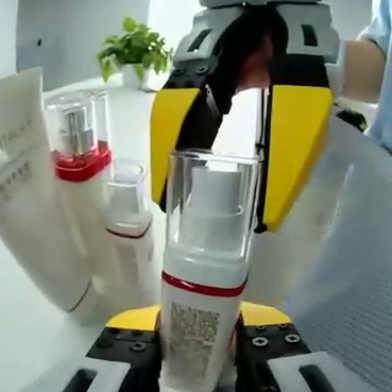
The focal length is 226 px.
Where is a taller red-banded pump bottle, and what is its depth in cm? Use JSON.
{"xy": [78, 160], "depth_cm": 11.8}
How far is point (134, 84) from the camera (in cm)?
95.6
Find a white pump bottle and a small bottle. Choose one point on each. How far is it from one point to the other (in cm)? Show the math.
White pump bottle: at (198, 305), depth ≈ 7.1 cm
Small bottle: at (127, 234), depth ≈ 14.1 cm
Difference in the image plane ≈ 4.7 cm
Depth difference = 14.1 - 7.1 = 7.0 cm
Straight-line distance = sqrt(difference in the image plane^2 + depth difference^2) = sqrt(4.7^2 + 7.0^2) = 8.4 cm
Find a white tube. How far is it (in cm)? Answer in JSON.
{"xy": [9, 182], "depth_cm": 7.4}
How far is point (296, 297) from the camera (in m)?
0.18
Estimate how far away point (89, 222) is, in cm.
13.9
